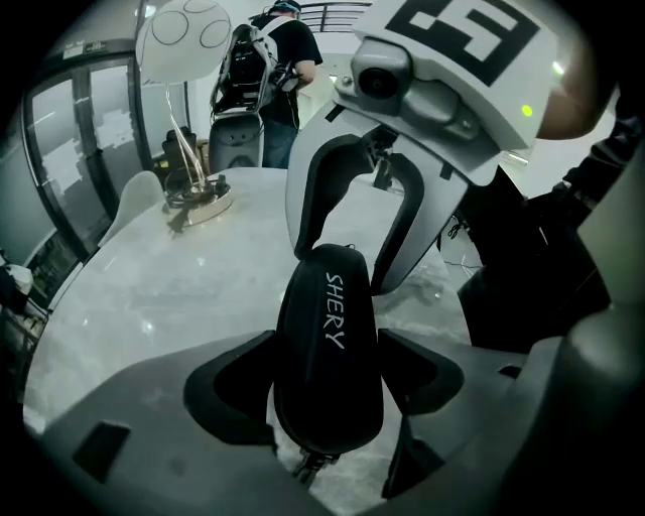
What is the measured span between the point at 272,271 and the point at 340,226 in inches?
5.35

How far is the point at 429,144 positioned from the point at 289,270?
168 millimetres

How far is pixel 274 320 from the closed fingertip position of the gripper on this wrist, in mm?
60

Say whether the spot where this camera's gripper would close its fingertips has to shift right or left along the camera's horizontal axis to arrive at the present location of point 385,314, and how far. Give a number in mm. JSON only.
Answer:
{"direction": "right", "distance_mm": 56}

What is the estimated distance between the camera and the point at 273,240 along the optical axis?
20.8 centimetres

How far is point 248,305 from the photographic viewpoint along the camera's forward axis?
0.452 ft

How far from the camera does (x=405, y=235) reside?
0.278 ft

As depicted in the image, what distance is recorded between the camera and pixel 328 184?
107 millimetres

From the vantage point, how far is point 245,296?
0.144m

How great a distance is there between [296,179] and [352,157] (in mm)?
44

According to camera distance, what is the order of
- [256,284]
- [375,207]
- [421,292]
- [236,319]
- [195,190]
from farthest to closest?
[375,207] → [195,190] → [421,292] → [256,284] → [236,319]

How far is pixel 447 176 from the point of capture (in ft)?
0.212

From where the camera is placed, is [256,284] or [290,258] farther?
[290,258]

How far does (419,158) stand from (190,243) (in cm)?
28.0

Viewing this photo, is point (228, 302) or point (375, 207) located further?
point (375, 207)

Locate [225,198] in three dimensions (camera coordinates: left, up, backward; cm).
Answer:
(18.8, 11.1, -24.4)

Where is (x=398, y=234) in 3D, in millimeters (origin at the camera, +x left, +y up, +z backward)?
(-44, 14, -86)

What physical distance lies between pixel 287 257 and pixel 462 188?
0.180 m

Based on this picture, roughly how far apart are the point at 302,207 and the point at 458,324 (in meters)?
0.221

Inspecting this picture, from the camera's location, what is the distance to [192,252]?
0.567ft

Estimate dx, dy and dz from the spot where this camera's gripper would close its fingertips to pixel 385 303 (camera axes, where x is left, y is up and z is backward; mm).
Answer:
(-59, 1, -51)

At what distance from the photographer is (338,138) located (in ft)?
0.258

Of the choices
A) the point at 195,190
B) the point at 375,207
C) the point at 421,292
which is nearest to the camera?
the point at 421,292

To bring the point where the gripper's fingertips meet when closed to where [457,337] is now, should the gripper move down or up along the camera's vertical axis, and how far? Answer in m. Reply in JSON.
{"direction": "down", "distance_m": 0.041}

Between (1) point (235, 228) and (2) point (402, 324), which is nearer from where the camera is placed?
(2) point (402, 324)

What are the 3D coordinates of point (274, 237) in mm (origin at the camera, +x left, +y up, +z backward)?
(74, 29, -213)

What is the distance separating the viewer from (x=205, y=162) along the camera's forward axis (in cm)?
165.1
